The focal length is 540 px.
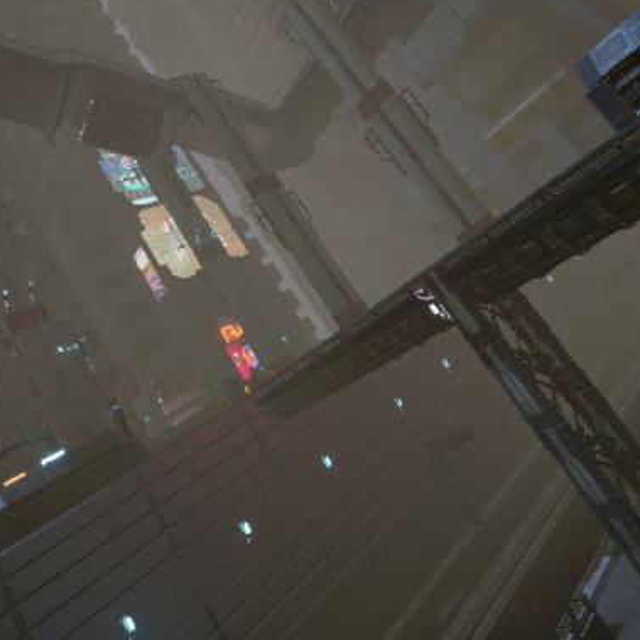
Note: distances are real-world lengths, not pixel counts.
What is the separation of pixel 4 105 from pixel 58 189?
1351cm

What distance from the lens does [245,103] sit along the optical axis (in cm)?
3480

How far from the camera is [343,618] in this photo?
84.9 ft

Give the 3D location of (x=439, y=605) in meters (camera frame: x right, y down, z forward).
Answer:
(5.00, 12.38, 26.35)

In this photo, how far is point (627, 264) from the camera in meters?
50.6

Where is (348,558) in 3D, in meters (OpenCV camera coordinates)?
(1.09, 10.93, 27.02)

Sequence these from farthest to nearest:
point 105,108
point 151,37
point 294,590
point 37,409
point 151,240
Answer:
1. point 151,37
2. point 151,240
3. point 37,409
4. point 105,108
5. point 294,590

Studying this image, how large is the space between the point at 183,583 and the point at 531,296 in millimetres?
35027

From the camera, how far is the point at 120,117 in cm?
2975

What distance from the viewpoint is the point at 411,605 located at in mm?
27799

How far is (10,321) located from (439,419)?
25.1 meters

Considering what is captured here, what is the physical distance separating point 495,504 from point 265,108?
2801 centimetres

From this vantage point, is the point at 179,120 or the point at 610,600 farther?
the point at 179,120

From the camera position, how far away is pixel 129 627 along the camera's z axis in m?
20.7

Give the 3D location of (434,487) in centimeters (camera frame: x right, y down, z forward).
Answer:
(596, 889, 3182)

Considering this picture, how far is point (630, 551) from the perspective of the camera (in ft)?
59.8

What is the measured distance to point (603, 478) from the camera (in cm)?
1791

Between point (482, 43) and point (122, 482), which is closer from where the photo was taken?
point (122, 482)

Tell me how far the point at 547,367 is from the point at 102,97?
1054 inches

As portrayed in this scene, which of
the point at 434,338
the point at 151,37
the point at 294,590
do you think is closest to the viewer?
the point at 294,590

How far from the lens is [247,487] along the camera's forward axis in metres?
25.5

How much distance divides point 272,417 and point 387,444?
726 centimetres
